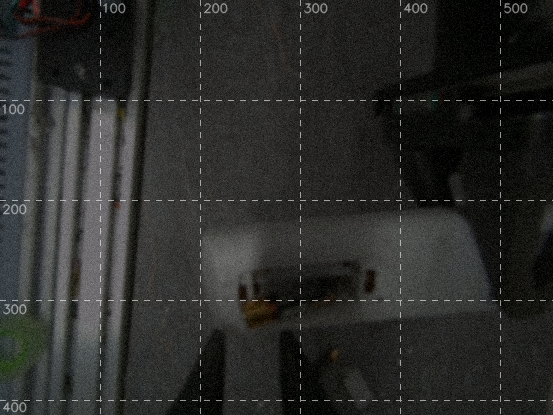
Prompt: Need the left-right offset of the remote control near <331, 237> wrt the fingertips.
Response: Right: 3.4cm.

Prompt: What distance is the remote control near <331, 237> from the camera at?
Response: 9.7cm.

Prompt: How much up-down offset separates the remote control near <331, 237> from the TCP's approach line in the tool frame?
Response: Up: 3.3cm.

